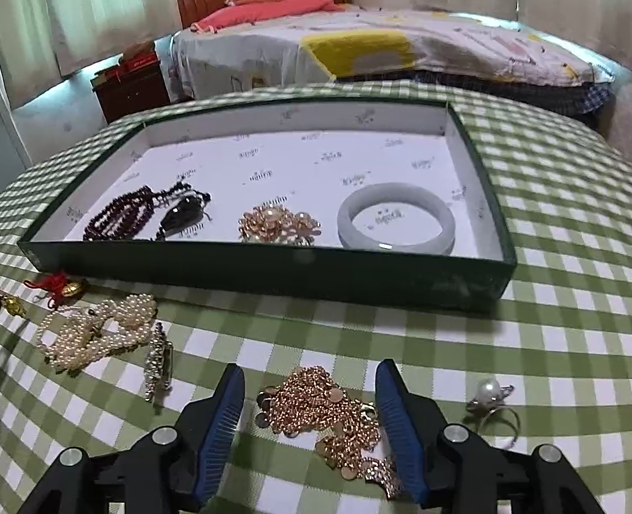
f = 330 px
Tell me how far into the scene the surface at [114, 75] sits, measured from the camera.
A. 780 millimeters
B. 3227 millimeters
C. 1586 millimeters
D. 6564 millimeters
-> C
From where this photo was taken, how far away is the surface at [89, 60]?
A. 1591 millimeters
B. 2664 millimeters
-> A
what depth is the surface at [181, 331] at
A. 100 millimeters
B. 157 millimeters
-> B
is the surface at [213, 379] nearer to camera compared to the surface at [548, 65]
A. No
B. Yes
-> B
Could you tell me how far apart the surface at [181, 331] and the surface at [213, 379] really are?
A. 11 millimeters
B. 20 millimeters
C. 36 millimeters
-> C
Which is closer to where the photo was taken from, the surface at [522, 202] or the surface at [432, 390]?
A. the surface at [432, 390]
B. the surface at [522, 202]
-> A
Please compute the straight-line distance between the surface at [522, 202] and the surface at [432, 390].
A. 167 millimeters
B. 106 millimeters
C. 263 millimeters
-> A
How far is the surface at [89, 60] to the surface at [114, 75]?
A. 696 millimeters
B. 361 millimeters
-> B
